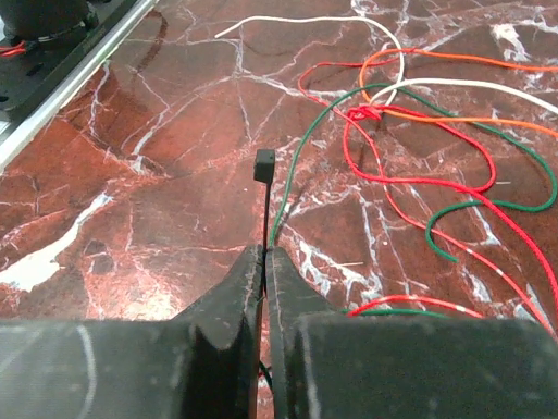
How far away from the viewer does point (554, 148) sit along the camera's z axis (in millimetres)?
232

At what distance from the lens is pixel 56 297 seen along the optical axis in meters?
0.188

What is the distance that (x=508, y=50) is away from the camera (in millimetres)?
294

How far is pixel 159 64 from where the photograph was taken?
308mm

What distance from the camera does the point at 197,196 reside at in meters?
0.223

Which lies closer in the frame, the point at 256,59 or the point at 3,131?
the point at 3,131

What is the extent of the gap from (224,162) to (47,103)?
14.2 cm

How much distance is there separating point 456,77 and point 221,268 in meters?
0.199

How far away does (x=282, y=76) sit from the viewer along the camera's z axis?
0.289 metres

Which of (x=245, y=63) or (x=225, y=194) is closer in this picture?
(x=225, y=194)

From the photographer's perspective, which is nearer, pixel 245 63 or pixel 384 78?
pixel 384 78

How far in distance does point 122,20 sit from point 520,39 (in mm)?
311

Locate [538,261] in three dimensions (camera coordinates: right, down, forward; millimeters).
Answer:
(114, 23, 188)

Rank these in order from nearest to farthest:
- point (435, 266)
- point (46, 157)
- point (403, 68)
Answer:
point (435, 266), point (46, 157), point (403, 68)

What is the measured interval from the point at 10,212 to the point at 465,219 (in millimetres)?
232

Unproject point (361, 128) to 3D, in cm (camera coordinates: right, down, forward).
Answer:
(4.8, -4.7, 25.0)

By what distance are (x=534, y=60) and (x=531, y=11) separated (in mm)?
70

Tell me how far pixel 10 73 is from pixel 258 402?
305mm

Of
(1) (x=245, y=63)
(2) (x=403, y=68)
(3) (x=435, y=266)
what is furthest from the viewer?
(1) (x=245, y=63)

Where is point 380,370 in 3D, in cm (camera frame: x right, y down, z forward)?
(0.7, 1.2, 3.2)

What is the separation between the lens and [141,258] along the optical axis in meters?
0.200

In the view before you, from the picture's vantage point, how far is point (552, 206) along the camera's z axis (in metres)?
0.208

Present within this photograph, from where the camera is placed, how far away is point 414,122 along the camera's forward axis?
25.2 centimetres
